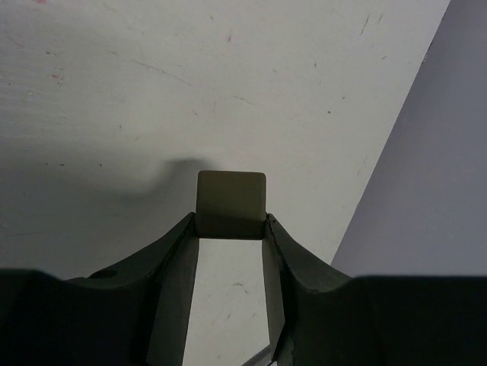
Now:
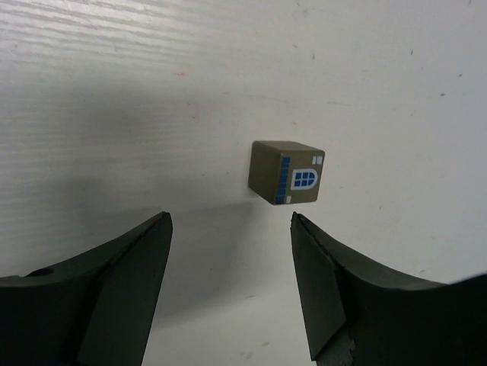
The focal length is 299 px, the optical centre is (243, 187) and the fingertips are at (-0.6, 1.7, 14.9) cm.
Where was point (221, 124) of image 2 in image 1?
[100, 96]
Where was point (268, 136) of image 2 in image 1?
[162, 124]
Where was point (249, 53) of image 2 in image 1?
[155, 7]
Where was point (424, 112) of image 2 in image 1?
[314, 125]
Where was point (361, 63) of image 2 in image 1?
[273, 62]
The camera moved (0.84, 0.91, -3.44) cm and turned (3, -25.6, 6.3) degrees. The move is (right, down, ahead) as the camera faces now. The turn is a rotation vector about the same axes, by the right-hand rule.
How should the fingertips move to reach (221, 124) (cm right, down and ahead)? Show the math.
In image 1: (100, 96)
Lens distortion: small, but the shift is too small to rely on once the turn is undone
Estimated depth ≈ 15.8 cm
Right of the camera = (x - centre x) · depth / focal length = (221 - 243) · 15.8 / 299 = -1.2 cm
Down from the camera = (y - centre y) · depth / focal length = (124 - 187) · 15.8 / 299 = -3.3 cm
Offset = (right, down, depth) - fingertips = (-1.2, -3.3, 15.8) - (-0.6, 1.7, 14.9) = (-0.6, -5.0, 0.9) cm
Between the fingers? no
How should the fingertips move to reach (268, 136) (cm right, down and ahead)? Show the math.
In image 1: (162, 124)
Lens distortion: small
Corrected for the turn = (162, 124) rotated by (-3, 25.6, -6.3) degrees = (293, 143)
Shift in x = 293 - 268 = 25 px
Pixels from centre = 293 - 243 = 50 px
Depth = (focal length · move right - pixels from centre · move ahead) / shift = (299 · 0.84 - 50 · (-3.44)) / 25 = (251.16 - (-172)) / 25 = 423.16 / 25 = 16.9 cm
Right of the camera = (x - centre x) · depth / focal length = (268 - 243) · 16.9 / 299 = 1.4 cm
Down from the camera = (y - centre y) · depth / focal length = (136 - 187) · 16.9 / 299 = -2.9 cm
Offset = (right, down, depth) - fingertips = (1.4, -2.9, 16.9) - (-0.6, 1.7, 14.9) = (2.0, -4.6, 2.0) cm
Between the fingers? no
